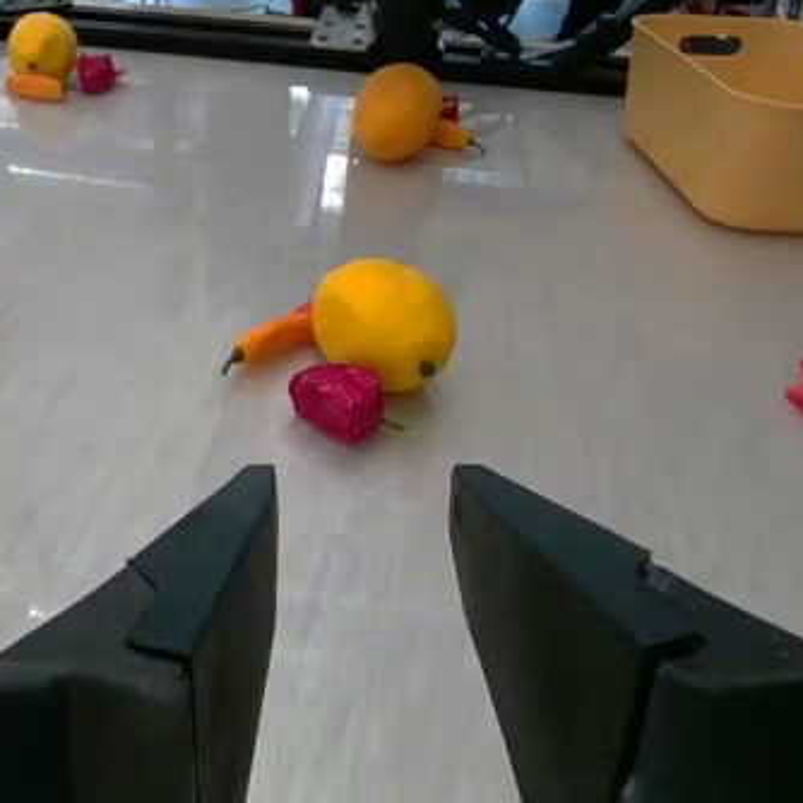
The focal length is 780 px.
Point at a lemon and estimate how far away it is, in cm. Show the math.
Location: (381, 313)
Edge pixels: (321, 287), (448, 355)
Size in pixels = √((448 - 321)² + (355 - 287)²) = 144 px
Physical size ≈ 5.9 cm
Distance = focal length · physical size / size in pixels = 780 · 5.9 / 144 = 32.0 cm
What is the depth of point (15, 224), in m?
0.422
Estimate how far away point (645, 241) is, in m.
0.441
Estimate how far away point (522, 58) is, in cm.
67.6
